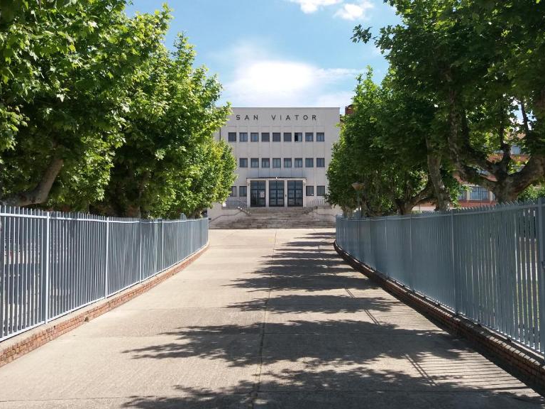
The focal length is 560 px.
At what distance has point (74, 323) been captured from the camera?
940cm

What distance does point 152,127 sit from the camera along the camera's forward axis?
54.2 ft

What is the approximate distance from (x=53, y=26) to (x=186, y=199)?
25.2 metres

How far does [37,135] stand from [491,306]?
7696 millimetres

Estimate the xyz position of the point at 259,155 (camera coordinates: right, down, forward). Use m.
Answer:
(-1.72, -6.45, 73.91)

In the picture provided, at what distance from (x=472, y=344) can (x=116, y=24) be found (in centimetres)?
796

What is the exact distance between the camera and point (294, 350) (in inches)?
296

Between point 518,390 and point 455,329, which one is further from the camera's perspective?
point 455,329

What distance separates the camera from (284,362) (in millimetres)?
6870

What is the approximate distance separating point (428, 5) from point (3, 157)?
9.02 metres

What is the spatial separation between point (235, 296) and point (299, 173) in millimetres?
60796

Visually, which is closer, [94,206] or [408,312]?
[408,312]

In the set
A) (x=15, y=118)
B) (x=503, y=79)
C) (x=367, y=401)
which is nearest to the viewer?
(x=367, y=401)

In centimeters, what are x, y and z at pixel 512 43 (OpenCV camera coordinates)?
(357, -239, 817)

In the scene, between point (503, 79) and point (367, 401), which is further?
point (503, 79)

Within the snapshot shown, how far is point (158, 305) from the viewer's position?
12089mm

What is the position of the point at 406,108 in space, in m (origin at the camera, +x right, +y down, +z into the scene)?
(3.43, -2.46, 14.14)

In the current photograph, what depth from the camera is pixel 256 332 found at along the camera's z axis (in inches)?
344

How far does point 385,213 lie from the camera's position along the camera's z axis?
40.7m

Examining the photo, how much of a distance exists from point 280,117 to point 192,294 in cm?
6140

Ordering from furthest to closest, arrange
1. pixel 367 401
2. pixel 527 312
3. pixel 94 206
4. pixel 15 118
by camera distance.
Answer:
pixel 94 206
pixel 15 118
pixel 527 312
pixel 367 401

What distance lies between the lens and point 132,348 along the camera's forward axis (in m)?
7.79

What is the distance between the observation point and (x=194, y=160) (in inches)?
755
